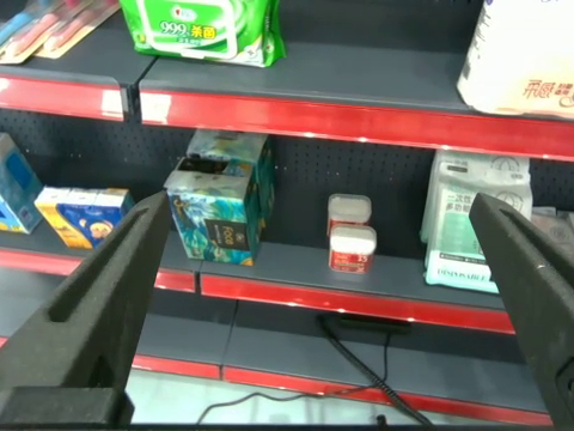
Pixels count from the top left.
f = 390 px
Of the point at (401, 380) and the point at (89, 28), the camera is closer to the point at (89, 28).
Of the point at (342, 196) and the point at (289, 128), the camera is closer to the point at (289, 128).
Of the point at (254, 237) and the point at (32, 128), the camera is closer to the point at (254, 237).
In this image, the depth of the point at (494, 171) is roughly seventy-three centimetres.
Between the point at (494, 171) and the point at (289, 128), the distance is forty-eight centimetres.
Straight-line distance, the point at (342, 196) to the point at (254, 237): nineteen centimetres.
Taking depth into account, the point at (32, 128) and the point at (89, 28) are forty-seven centimetres apart.
